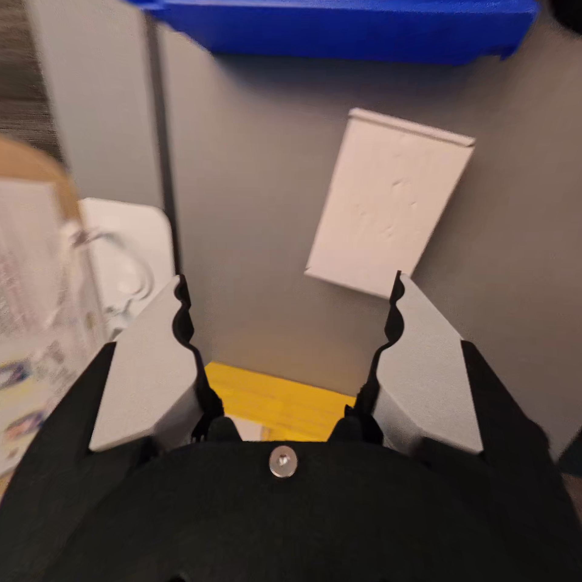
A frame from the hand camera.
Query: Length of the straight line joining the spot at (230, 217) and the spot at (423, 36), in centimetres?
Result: 25.2 centimetres
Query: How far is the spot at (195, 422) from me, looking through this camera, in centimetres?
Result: 7.4 centimetres
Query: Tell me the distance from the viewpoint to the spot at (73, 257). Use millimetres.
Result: 231 millimetres
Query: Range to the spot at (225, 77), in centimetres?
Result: 27.4 centimetres
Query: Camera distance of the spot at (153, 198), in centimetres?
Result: 34.9 centimetres
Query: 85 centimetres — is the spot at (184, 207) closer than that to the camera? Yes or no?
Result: yes
